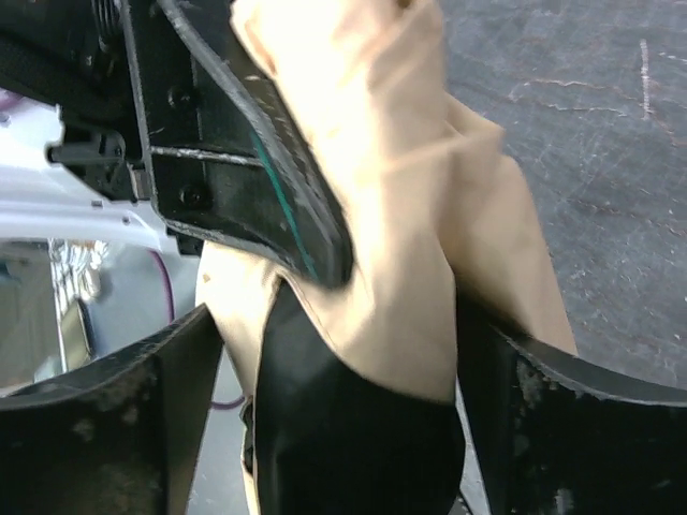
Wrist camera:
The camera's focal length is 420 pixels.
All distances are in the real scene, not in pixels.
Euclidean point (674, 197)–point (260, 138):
32.7 cm
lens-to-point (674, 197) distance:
29.7 cm
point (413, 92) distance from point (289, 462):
8.6 cm
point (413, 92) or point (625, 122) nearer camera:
point (413, 92)
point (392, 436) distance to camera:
9.5 cm
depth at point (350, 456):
9.5 cm
